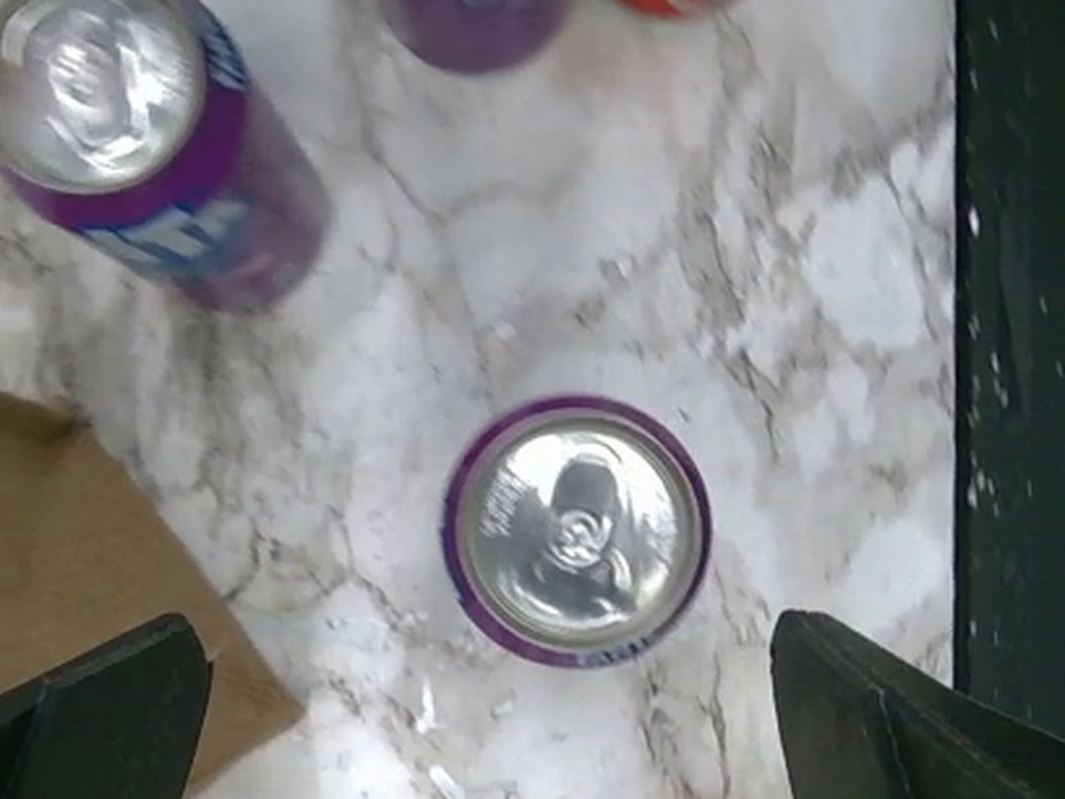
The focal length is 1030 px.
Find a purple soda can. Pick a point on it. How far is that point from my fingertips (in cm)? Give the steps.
Where the fingertips would meet: pixel (487, 637), depth ≈ 14.9 cm
Purple soda can: pixel (123, 116), depth ≈ 23.2 cm
Ahead = object depth - fingertip depth = 23.2 - 14.9 = 8.3 cm
Right of the fingertips ≈ -8.7 cm
Down from the fingertips ≈ -10.8 cm
Distance = √(ahead² + right² + down²) = √(8.3² + (-8.7)² + (-10.8)²) = 16.2 cm
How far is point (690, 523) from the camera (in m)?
0.232
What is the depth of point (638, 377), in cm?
34.3
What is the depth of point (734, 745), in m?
0.342
